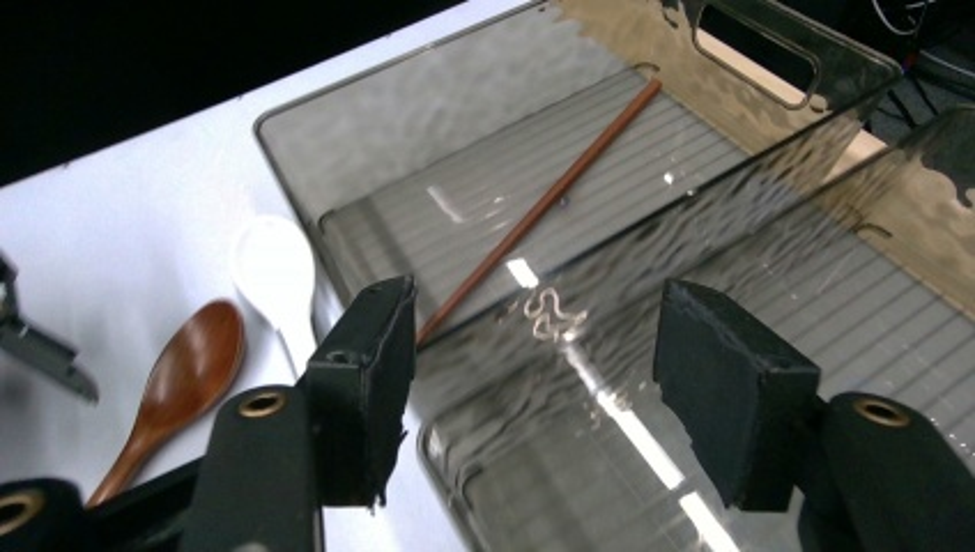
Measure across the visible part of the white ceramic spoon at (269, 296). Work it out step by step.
True span ≈ 3.7 cm
Edges: (244, 296), (311, 296)
Apparent span = 311 − 244 = 67 px
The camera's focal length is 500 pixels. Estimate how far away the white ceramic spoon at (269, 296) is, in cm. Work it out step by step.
Distance from the camera = focal length × true span ÷ apparent span = 500 × 3.7 ÷ 67 = 27.6 cm
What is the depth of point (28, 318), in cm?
28.4
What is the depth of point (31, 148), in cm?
38.5
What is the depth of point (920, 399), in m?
0.21
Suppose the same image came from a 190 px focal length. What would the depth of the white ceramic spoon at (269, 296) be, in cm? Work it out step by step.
Distance from the camera = focal length × true span ÷ apparent span = 190 × 3.7 ÷ 67 = 10.5 cm
